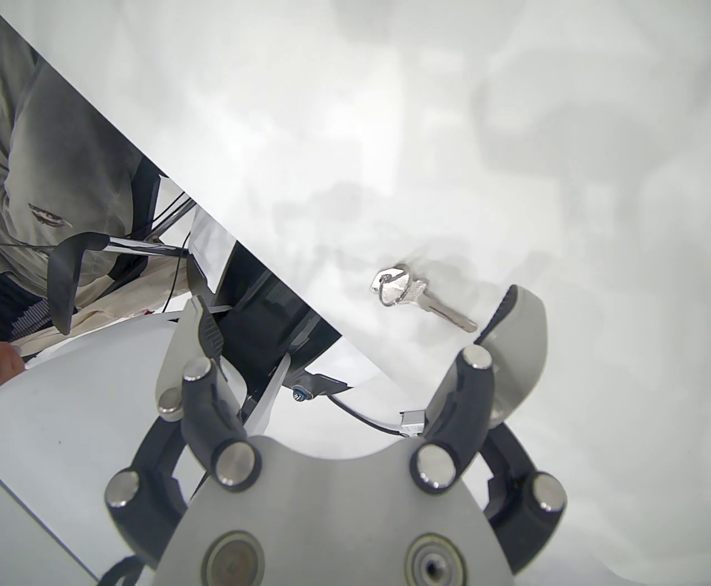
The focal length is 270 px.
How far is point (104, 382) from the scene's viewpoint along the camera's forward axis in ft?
0.71

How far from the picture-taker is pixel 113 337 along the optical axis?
259mm

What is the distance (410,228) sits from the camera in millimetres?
134

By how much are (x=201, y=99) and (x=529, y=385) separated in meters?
0.20

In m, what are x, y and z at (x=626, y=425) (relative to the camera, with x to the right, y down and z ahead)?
(0.161, 0.080, 0.135)

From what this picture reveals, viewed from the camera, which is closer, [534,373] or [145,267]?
[534,373]

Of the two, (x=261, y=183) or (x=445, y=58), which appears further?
(x=261, y=183)

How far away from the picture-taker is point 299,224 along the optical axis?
15.9cm

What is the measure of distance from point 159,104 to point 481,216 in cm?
20.0

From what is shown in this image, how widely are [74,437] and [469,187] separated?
30.7 centimetres

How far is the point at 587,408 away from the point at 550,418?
0.02 metres

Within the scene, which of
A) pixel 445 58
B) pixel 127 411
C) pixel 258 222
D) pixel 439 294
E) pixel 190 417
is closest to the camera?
pixel 190 417

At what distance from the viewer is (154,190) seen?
490mm

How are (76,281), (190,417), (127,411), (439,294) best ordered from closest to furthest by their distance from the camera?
(190,417), (439,294), (127,411), (76,281)

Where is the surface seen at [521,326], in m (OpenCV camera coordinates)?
(0.058, 0.013, 0.085)

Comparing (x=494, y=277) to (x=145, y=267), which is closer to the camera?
(x=494, y=277)

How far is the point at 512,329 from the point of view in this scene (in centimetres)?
8.4

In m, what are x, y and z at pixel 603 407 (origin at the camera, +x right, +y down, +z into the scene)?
(0.144, 0.068, 0.136)

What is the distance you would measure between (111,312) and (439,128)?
818mm

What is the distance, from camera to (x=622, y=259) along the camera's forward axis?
0.10 meters

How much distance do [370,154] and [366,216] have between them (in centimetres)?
3.1

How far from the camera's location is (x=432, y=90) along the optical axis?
0.334 ft

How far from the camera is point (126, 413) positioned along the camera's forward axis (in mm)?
212
